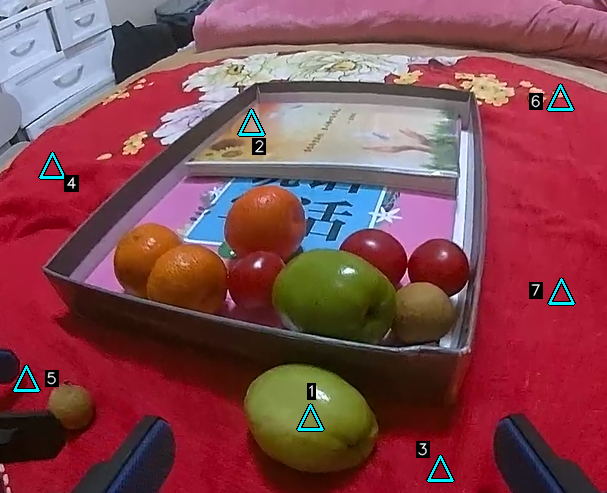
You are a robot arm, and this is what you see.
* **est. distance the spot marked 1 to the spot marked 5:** 0.170m.
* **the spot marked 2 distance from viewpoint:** 0.369m.
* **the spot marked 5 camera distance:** 0.179m.
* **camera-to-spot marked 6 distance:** 0.348m.
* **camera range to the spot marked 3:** 0.122m.
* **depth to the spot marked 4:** 0.401m.
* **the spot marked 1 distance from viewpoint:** 0.125m.
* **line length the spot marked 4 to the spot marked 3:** 0.479m.
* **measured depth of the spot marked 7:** 0.172m.
